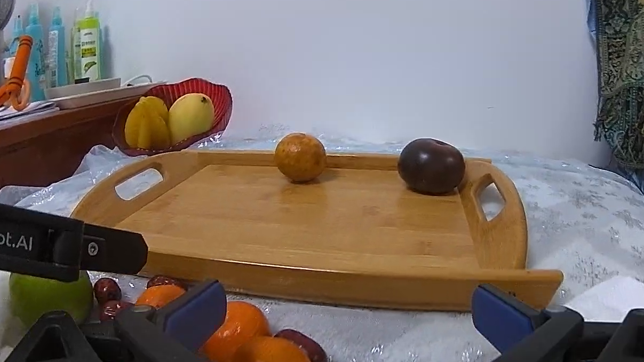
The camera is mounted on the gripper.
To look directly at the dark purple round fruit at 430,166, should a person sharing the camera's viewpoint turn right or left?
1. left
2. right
2.
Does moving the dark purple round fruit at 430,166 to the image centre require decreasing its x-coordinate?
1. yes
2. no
1.
